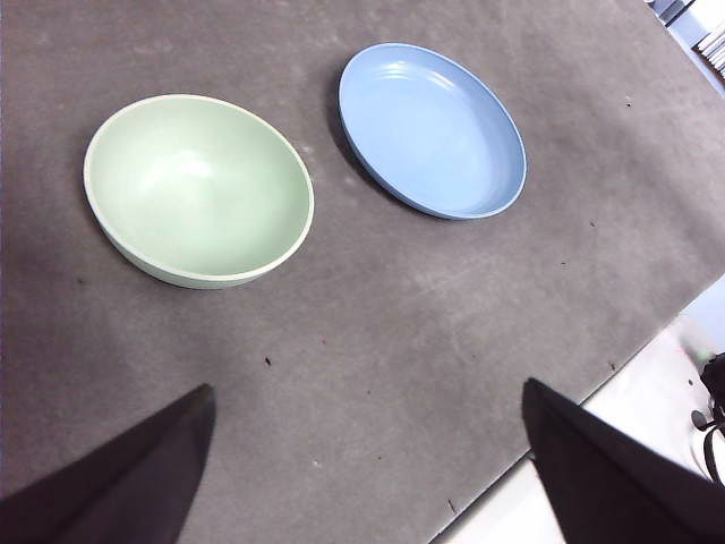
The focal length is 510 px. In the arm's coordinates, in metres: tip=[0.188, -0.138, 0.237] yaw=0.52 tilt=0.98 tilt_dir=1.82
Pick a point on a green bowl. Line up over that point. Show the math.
Green bowl: at (199, 192)
Going straight down, the gripper lands at: (234, 518)
Error right in the picture ≈ -0.055 m
Error up in the picture ≈ 0.203 m
Picture right, in the arm's axes = (cos(yaw), sin(yaw)) = (cos(0.52), sin(0.52)) = (0.868, 0.497)
Picture up, in the arm's axes = (-sin(yaw), cos(yaw)) = (-0.497, 0.868)
Move = error right × picture right + error up × picture up = -0.055 × (0.868, 0.497) + 0.203 × (-0.497, 0.868) = (-0.149, 0.149) m
New position = tip + move = (0.188, -0.138) + (-0.149, 0.149) = (0.039, 0.011) m
Distance to move = √((-0.149)² + 0.149²) = 0.211 m
Lined up already (within 0.02 m)? 0.211 ≥ 0.02, so no
